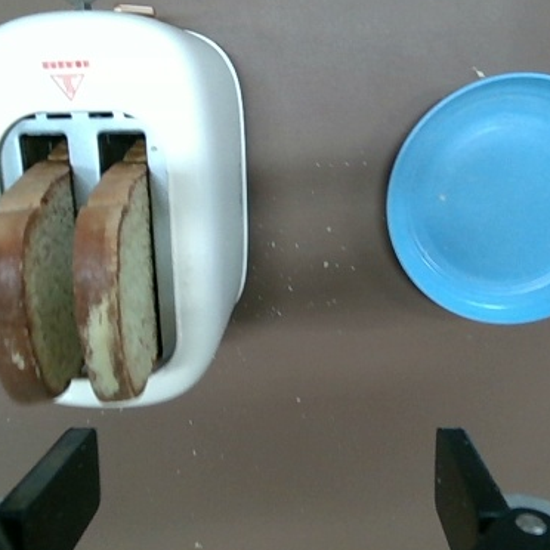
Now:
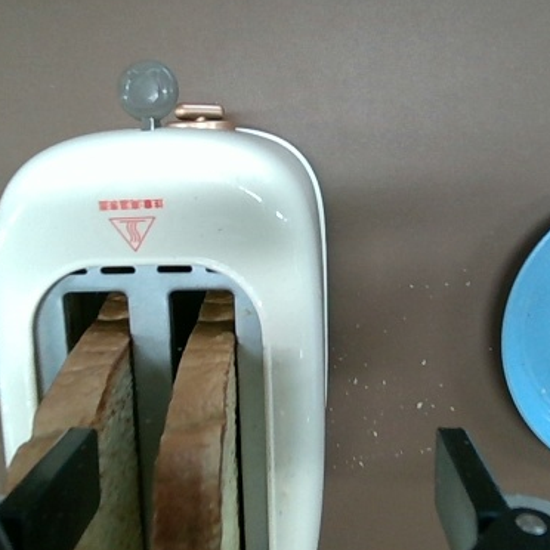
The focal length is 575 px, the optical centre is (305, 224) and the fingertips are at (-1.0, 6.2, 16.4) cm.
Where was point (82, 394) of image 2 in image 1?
[30, 190]
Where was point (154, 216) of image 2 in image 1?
[83, 73]
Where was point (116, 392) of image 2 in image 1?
[58, 200]
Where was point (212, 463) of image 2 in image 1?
[114, 222]
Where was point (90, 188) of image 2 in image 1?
[35, 52]
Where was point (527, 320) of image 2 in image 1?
[411, 192]
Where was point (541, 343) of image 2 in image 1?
[424, 213]
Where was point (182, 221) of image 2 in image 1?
[104, 76]
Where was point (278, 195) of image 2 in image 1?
[178, 58]
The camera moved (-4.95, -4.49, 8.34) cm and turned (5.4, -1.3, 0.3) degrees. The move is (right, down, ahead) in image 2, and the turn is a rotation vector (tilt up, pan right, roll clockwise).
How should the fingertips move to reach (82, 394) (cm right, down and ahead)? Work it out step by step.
In image 1: (30, 190)
Lens distortion: small
Corrected for the turn = (30, 190) rotated by (-5.4, 1.3, -0.3) degrees = (46, 246)
Disparity in y = 246 - 394 = -148 px
Pixels from centre = 246 - 224 = 22 px
Depth = (focal length · move down - pixels from centre · move ahead) / disparity = (575 · (-4.49) - 22 · 8.34) / (-148) = (-2581.75 - 183.48) / (-148) = -2765.23 / (-148) = 18.7 cm
Right of the camera = (x - centre x) · depth / focal length = (82 - 305) · 18.7 / 575 = -7.3 cm
Down from the camera = (y - centre y) · depth / focal length = (394 - 224) · 18.7 / 575 = 5.5 cm
From the fingertips = (right, down, depth) - fingertips = (-7.3, 5.5, 18.7) - (-1.0, 6.2, 16.4) = (-6.3, -0.7, 2.3) cm
If I closed now, would that point be between the fingertips? no
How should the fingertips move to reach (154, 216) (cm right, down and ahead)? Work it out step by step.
In image 1: (83, 73)
Lens distortion: small
Corrected for the turn = (83, 73) rotated by (-5.4, 1.3, -0.3) degrees = (101, 132)
Disparity in y = 132 - 216 = -84 px
Pixels from centre = 132 - 224 = -92 px
Depth = (focal length · move down - pixels from centre · move ahead) / disparity = (575 · (-4.49) - (-92) · 8.34) / (-84) = (-2581.75 - (-767.28)) / (-84) = -1814.47 / (-84) = 21.6 cm
Right of the camera = (x - centre x) · depth / focal length = (154 - 305) · 21.6 / 575 = -5.7 cm
Down from the camera = (y - centre y) · depth / focal length = (216 - 224) · 21.6 / 575 = -0.3 cm
From the fingertips = (right, down, depth) - fingertips = (-5.7, -0.3, 21.6) - (-1.0, 6.2, 16.4) = (-4.7, -6.5, 5.2) cm
If I closed now, would that point be between the fingertips? no
